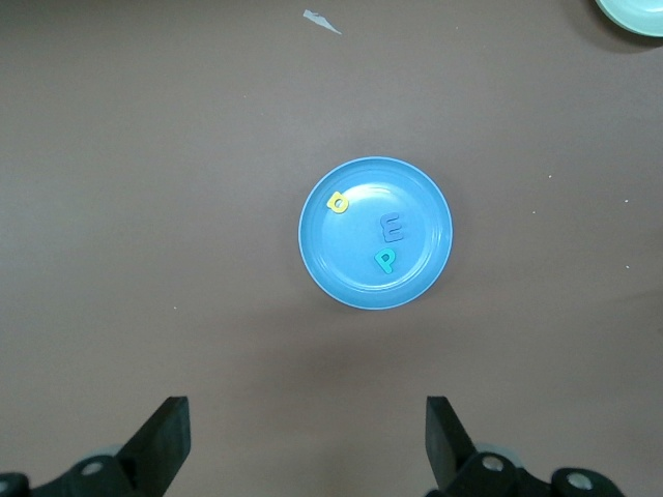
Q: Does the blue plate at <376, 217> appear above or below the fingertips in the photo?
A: above
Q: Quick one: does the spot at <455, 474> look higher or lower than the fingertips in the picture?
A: lower
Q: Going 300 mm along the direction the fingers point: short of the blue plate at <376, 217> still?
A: yes
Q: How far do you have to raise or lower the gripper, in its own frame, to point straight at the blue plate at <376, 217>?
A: up: 76 mm
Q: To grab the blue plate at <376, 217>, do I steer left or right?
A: right
